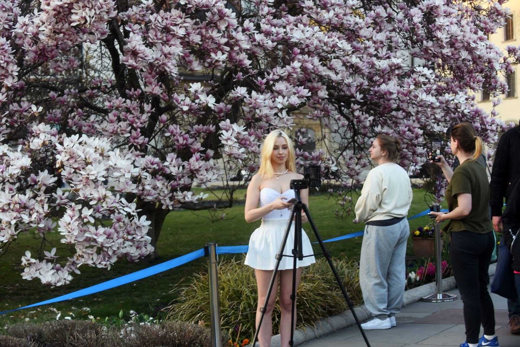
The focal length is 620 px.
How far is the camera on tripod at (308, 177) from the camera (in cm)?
491.0
